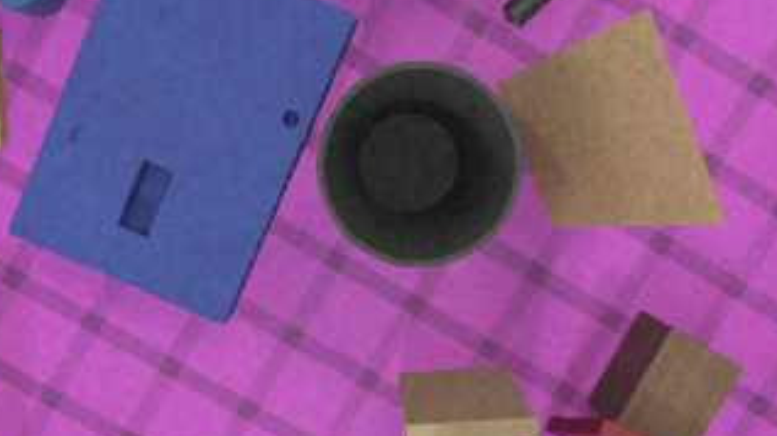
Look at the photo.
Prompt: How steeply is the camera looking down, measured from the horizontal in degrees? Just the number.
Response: 85

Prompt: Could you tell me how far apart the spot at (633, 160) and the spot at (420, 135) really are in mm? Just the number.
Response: 127

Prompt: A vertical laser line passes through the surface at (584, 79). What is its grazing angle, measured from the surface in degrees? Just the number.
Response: 14

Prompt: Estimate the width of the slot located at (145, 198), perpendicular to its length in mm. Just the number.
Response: 16

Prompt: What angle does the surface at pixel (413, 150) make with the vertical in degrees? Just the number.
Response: 90

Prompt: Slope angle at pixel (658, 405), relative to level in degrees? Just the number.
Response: 0

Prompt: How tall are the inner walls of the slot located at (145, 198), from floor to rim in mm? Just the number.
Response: 17

